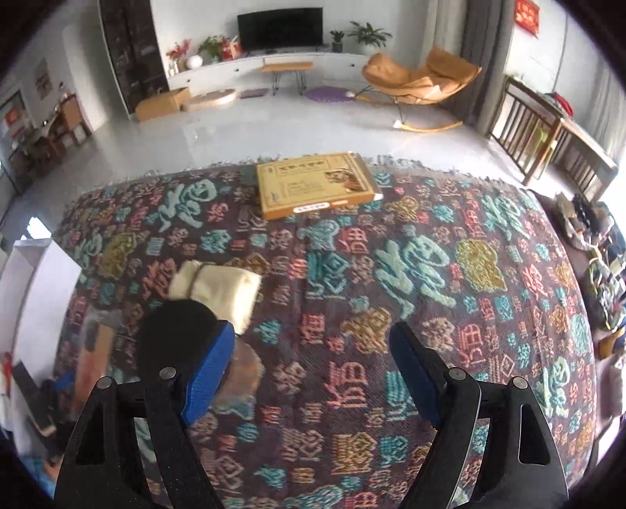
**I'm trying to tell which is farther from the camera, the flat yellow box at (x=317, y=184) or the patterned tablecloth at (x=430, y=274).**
the flat yellow box

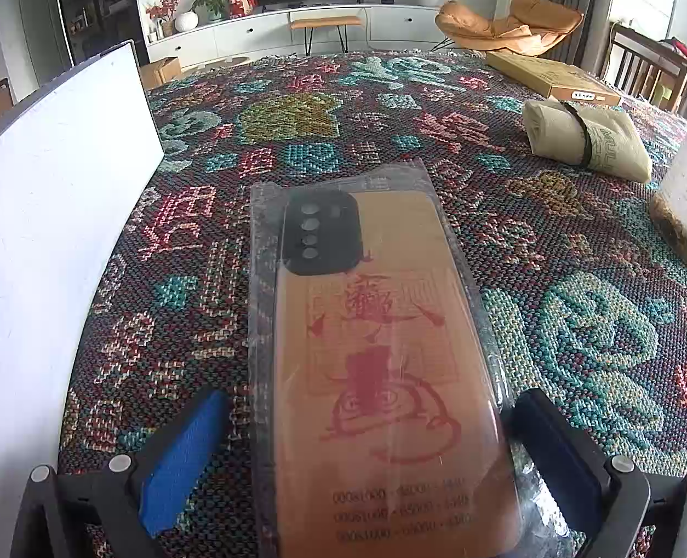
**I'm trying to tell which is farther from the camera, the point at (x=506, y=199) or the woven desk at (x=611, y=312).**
the point at (x=506, y=199)

